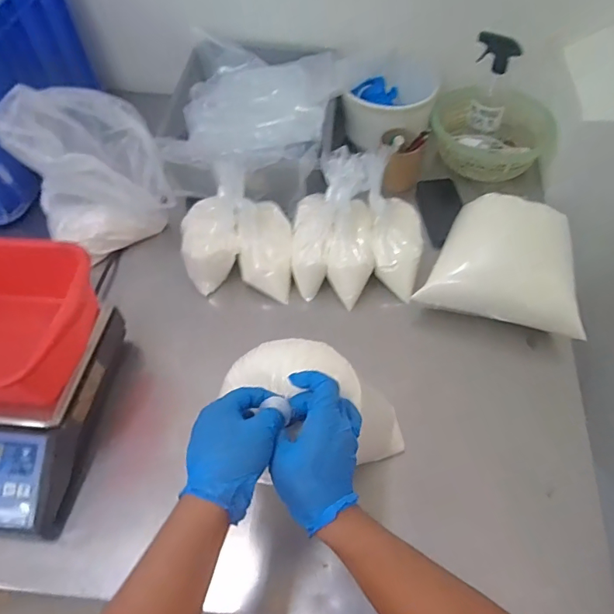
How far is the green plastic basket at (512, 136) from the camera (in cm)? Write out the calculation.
Opposite edges: (431, 131), (556, 131)
Real span ≈ 26.1 cm
Span in pixels = 556 - 431 = 125 px
Focal length ≈ 470 px
Distance = focal length * real span / span in pixels = 470 * 26.1 / 125 = 98.1 cm
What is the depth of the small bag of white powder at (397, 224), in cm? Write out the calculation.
Opposite edges: (387, 146), (404, 302)
Real span ≈ 26.0 cm
Span in pixels = sqrt((404 - 387)^2 + (302 - 146)^2) = 157 px
Distance = focal length * real span / span in pixels = 470 * 26.0 / 157 = 77.8 cm
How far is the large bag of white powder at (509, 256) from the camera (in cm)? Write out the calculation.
Opposite edges: (411, 299), (586, 338)
Real span ≈ 29.2 cm
Span in pixels = sqrt((586 - 411)^2 + (338 - 299)^2) = 179 px
Distance = focal length * real span / span in pixels = 470 * 29.2 / 179 = 76.7 cm
